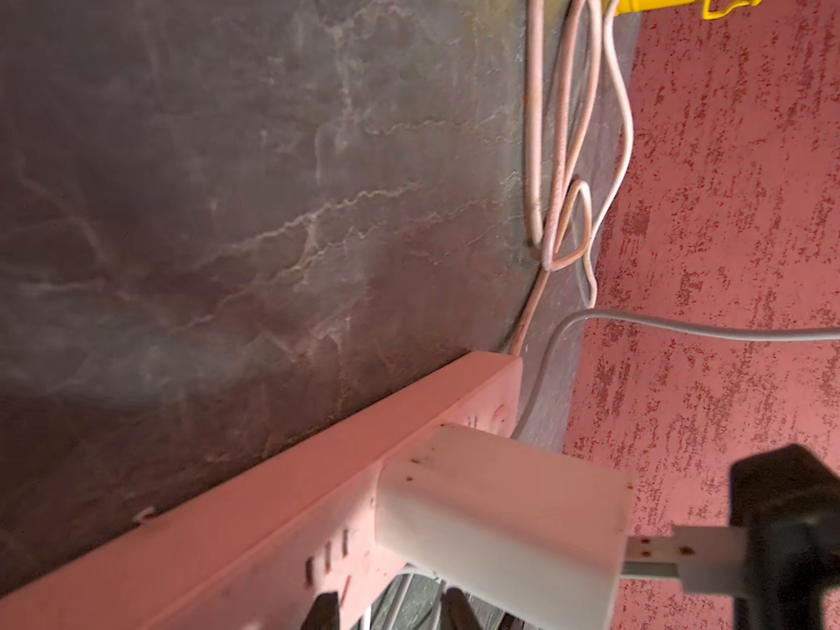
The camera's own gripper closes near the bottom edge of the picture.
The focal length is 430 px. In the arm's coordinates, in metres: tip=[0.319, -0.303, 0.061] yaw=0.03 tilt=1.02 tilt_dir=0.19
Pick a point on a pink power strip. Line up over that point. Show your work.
Pink power strip: pixel (152, 586)
Where the gripper would land: (329, 578)
Error right in the image ≈ -0.035 m
Error up in the image ≈ 0.022 m
Image right, in the arm's axes = (cos(yaw), sin(yaw)) = (cos(0.03), sin(0.03)) = (1.000, 0.030)
Image up, in the arm's axes = (-sin(yaw), cos(yaw)) = (-0.030, 1.000)
Move = error right × image right + error up × image up = -0.035 × (1.000, 0.030) + 0.022 × (-0.030, 1.000) = (-0.036, 0.021) m
Goal = tip + move = (0.319, -0.303) + (-0.036, 0.021) = (0.283, -0.282) m
Length of the move = √((-0.036)² + 0.021²) = 0.042 m
Already lined up (within 0.02 m)? 0.042 ≥ 0.02, so no
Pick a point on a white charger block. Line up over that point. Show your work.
White charger block: pixel (499, 539)
Where the gripper would land: (329, 578)
Error right in the image ≈ 0.017 m
Error up in the image ≈ 0.012 m
Image right, in the arm's axes = (cos(yaw), sin(yaw)) = (cos(0.03), sin(0.03)) = (1.000, 0.030)
Image up, in the arm's axes = (-sin(yaw), cos(yaw)) = (-0.030, 1.000)
Move = error right × image right + error up × image up = 0.017 × (1.000, 0.030) + 0.012 × (-0.030, 1.000) = (0.017, 0.013) m
Goal = tip + move = (0.319, -0.303) + (0.017, 0.013) = (0.336, -0.290) m
Length of the move = √(0.017² + 0.013²) = 0.021 m
Already lined up (within 0.02 m)? 0.021 ≥ 0.02, so no
